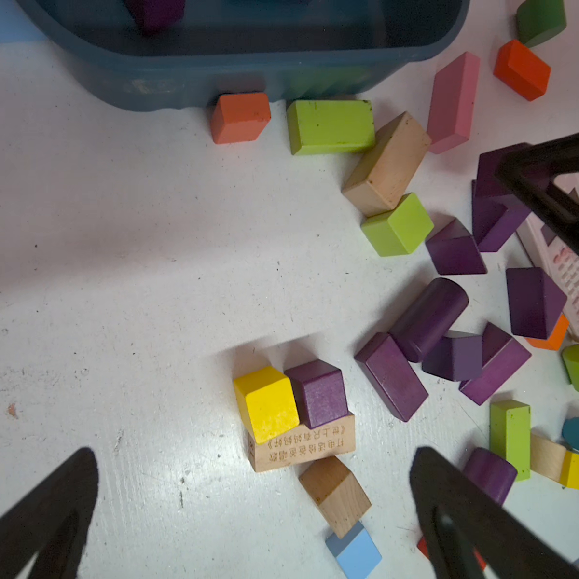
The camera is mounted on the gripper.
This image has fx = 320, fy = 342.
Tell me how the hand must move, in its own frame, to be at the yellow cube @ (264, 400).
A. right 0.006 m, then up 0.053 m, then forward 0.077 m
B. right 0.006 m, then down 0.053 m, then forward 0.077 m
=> B.
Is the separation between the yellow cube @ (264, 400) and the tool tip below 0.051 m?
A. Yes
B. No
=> B.
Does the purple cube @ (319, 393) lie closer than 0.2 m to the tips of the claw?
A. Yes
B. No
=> A.
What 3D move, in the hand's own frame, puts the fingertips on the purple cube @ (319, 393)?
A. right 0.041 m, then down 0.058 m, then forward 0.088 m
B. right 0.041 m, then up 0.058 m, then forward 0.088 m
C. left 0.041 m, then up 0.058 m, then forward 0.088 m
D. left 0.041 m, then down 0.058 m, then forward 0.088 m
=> A.
